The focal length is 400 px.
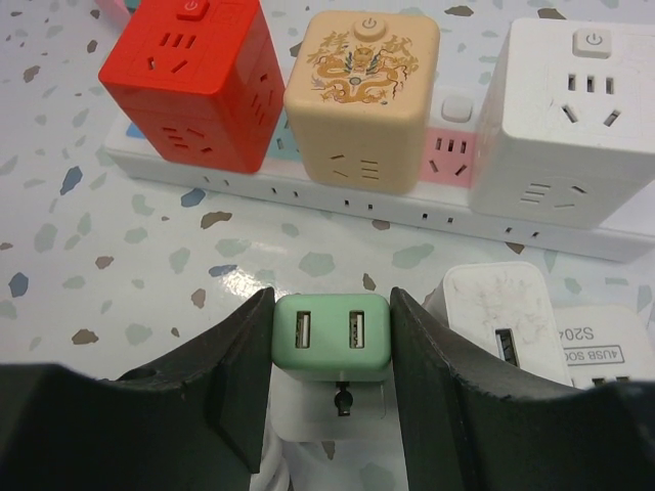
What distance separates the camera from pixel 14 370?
0.114 ft

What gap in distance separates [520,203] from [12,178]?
1.033 ft

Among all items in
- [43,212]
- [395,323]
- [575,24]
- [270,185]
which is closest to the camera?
[395,323]

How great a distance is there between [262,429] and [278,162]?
5.45 inches

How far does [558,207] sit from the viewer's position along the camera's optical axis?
0.17m

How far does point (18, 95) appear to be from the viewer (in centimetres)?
29.9

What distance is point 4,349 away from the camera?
22.3cm

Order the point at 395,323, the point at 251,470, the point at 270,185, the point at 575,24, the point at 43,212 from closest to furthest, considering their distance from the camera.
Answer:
1. the point at 251,470
2. the point at 395,323
3. the point at 575,24
4. the point at 270,185
5. the point at 43,212

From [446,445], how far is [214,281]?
0.18m

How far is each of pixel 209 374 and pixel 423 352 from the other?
0.05m

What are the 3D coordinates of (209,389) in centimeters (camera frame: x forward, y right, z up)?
(7.2, -2.3, -2.5)

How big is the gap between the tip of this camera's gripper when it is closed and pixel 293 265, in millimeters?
79

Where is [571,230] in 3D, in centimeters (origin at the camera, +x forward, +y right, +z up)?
(18.7, 11.0, 1.0)

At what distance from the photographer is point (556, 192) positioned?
0.16 metres

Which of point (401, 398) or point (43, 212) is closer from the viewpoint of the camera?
point (401, 398)

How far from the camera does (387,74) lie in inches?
6.06

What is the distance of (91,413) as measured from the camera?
0.04 meters

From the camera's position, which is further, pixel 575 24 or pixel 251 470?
pixel 575 24

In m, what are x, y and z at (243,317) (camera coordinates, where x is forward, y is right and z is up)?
(0.113, -0.026, -0.018)

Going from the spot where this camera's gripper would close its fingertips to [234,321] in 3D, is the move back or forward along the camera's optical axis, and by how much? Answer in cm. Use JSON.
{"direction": "back", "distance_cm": 3.9}

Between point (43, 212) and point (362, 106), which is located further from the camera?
point (43, 212)

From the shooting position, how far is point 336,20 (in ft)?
0.55

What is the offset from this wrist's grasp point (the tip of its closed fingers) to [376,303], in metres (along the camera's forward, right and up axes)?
(-0.017, 0.015, 0.001)

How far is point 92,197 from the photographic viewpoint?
25.6 centimetres

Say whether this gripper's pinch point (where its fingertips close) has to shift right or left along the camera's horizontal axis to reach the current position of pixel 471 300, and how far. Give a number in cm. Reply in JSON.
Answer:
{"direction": "right", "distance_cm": 4.2}

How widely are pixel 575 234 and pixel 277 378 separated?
153 millimetres
